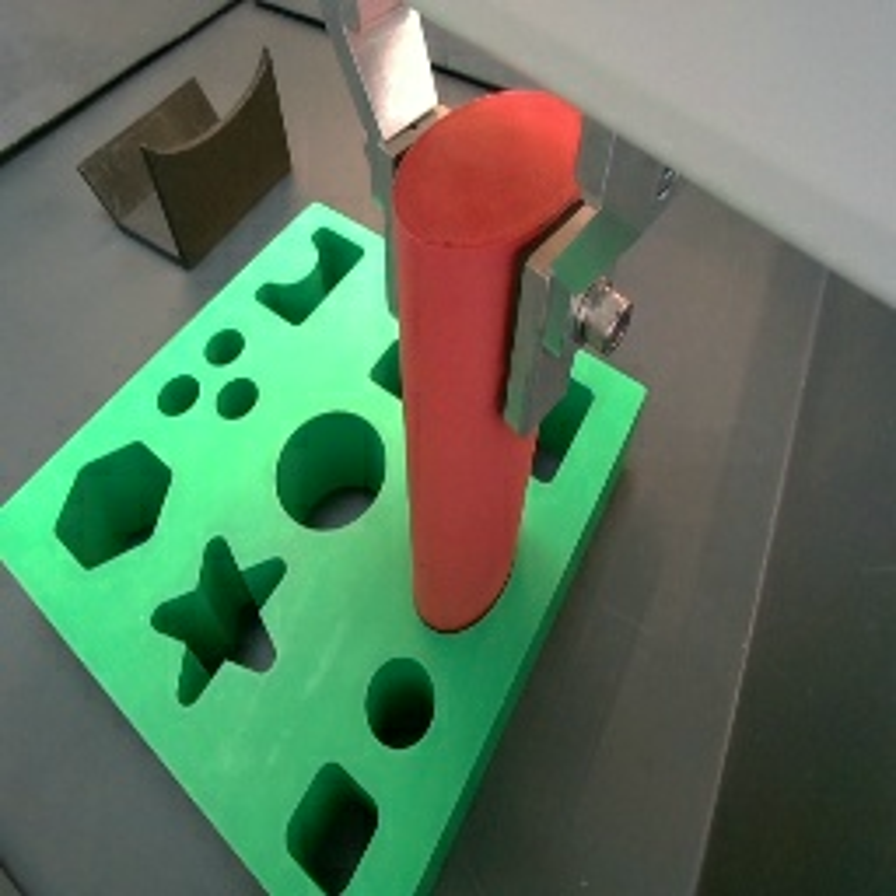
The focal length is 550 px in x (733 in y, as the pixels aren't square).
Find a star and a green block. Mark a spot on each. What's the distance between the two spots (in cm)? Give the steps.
Star: at (218, 603), depth ≈ 25.3 cm
Green block: at (211, 526), depth ≈ 24.9 cm
Difference across the image ≈ 2.7 cm
Depth difference = 25.3 - 24.9 = 0.4 cm
Distance = √(difference across the image² + depth difference²) = √(2.7² + 0.4²) = 2.7 cm
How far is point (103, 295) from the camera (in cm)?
39.8
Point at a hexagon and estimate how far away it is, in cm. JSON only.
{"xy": [106, 502], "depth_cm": 28.2}
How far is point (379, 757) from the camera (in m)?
0.202
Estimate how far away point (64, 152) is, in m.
0.488
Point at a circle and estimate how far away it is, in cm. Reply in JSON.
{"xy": [334, 463], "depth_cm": 30.1}
